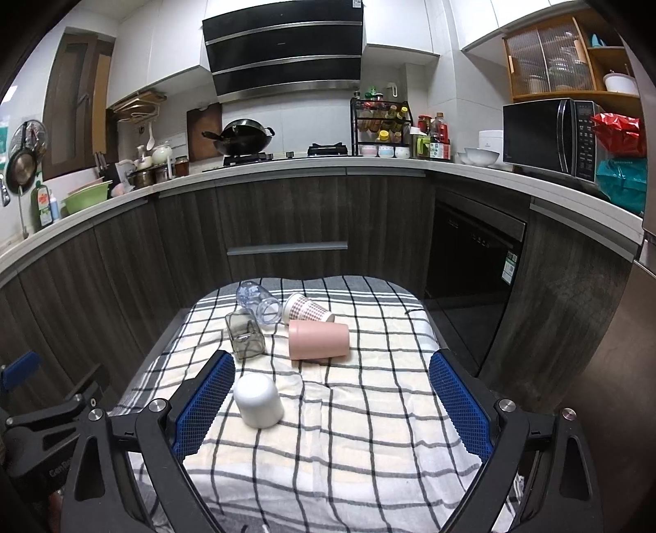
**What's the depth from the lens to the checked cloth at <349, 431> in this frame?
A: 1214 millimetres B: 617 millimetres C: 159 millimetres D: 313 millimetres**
D

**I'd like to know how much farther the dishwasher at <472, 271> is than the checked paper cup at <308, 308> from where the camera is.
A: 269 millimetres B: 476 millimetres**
A

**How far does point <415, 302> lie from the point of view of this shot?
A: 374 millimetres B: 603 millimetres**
B

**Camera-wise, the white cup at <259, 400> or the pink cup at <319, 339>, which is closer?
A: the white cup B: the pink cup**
A

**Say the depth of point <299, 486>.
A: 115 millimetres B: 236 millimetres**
B

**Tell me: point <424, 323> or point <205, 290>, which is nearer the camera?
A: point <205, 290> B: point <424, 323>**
B

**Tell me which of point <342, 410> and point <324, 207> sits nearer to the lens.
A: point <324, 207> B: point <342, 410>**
B

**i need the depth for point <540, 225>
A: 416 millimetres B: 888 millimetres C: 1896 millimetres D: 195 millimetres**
A

